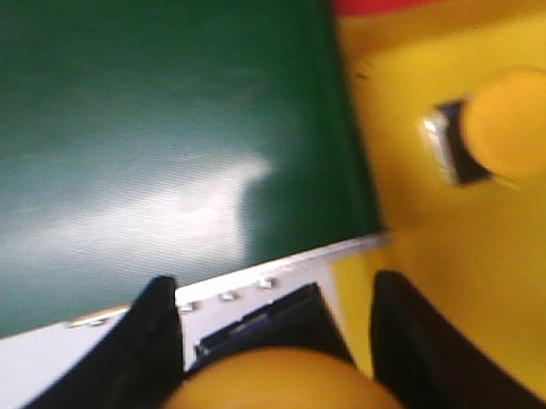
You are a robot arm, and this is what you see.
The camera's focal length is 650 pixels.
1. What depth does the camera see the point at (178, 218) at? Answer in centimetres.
Around 22.2 centimetres.
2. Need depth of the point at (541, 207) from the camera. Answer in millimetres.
282 millimetres.
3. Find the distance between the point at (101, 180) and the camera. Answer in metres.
The point at (101, 180) sits about 0.224 metres away.
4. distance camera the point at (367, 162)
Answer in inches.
Estimated at 8.8 inches.
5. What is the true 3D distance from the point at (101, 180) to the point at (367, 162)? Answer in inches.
3.6 inches
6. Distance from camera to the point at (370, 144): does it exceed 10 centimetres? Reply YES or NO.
YES.
